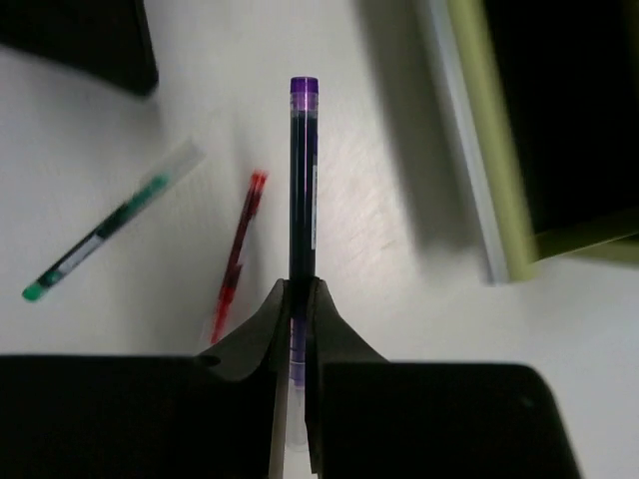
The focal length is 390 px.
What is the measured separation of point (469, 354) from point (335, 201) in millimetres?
142

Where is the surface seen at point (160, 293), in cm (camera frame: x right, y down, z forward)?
(-10.3, 3.1, 25.0)

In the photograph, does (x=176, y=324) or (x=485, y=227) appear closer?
(x=485, y=227)

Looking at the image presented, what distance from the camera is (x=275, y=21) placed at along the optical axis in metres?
0.243

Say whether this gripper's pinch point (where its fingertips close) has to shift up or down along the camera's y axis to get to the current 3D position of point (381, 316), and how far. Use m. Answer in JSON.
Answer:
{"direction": "down", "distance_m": 0.032}

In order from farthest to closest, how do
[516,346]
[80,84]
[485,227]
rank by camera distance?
1. [516,346]
2. [80,84]
3. [485,227]

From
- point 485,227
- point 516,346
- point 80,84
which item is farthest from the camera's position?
point 516,346

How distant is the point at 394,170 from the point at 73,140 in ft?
0.665

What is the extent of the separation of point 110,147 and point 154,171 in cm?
3.0

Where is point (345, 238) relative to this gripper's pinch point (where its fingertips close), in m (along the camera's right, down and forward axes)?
(0.023, -0.021, 0.108)

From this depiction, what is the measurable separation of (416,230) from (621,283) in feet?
0.515

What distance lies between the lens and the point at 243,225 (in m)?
0.245

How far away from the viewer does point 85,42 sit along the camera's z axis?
5.43 inches

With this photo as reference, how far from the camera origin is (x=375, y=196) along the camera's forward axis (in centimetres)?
25.7

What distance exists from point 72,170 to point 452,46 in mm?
228

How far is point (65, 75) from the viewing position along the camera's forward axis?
23.6 cm

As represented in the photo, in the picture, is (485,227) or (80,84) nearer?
(485,227)

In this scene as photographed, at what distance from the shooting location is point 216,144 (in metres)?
0.246

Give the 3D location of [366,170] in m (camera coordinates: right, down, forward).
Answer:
(0.031, -0.049, 0.255)

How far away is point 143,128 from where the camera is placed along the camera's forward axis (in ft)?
0.793

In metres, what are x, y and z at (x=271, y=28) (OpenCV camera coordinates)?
(-0.031, -0.136, 0.243)

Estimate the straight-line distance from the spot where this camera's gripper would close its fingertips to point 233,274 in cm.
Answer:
10.8

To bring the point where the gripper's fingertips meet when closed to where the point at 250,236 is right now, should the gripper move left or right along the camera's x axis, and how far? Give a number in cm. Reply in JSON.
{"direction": "left", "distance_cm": 3.8}

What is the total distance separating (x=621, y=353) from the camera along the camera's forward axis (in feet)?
0.923

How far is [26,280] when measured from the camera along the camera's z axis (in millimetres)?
243

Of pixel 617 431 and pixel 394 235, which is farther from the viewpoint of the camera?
pixel 617 431

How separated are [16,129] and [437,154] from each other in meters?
0.264
